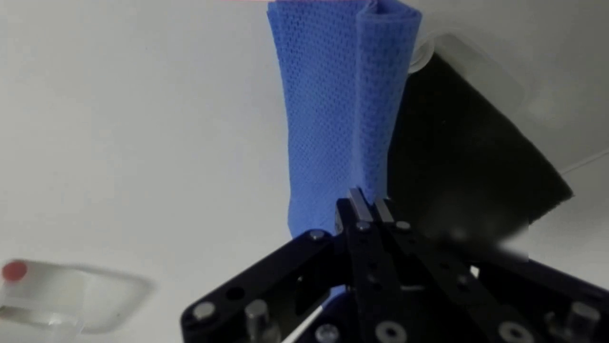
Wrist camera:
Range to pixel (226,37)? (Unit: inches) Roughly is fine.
Around 9 inches.
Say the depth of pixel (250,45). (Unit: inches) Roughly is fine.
Roughly 10 inches from the viewpoint.
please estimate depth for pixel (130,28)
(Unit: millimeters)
Looks like 223 millimeters.
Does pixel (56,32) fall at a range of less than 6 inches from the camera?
No
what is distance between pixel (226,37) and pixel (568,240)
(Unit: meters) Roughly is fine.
It comes to 0.49 meters.
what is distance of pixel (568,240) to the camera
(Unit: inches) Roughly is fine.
Around 18 inches.
